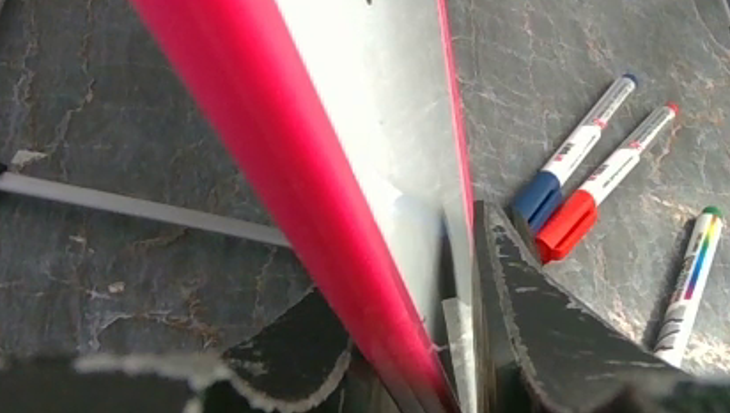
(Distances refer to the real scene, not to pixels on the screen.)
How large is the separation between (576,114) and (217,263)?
0.18 m

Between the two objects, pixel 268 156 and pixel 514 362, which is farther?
pixel 514 362

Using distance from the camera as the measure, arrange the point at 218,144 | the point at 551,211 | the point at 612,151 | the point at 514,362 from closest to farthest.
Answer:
the point at 514,362, the point at 218,144, the point at 551,211, the point at 612,151

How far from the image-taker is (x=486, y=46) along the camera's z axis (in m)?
0.32

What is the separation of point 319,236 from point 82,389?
28 mm

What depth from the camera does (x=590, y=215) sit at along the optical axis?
0.28 metres

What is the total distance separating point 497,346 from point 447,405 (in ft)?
0.04

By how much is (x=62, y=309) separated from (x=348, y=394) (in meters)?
0.14

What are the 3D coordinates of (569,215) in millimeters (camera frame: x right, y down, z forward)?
(74, 3, 272)

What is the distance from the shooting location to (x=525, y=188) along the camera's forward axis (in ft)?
0.91

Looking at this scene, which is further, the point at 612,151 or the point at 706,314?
the point at 612,151

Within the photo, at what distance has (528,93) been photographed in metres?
0.32

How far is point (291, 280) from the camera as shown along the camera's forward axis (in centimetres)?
22.2

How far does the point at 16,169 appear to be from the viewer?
20.5cm

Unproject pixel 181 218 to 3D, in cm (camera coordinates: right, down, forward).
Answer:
(-4.9, 0.3, 21.5)

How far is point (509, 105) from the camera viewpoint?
30.9 centimetres

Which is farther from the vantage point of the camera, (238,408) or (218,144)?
(218,144)

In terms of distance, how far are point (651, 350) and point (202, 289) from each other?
160 mm

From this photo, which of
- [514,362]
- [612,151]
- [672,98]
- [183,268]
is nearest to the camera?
[514,362]

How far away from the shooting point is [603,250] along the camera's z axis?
28.8 cm

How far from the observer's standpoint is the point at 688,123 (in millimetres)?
366

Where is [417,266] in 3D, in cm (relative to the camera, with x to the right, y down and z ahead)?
(0.7, 0.7, 9.6)

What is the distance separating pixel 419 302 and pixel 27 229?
5.47 inches
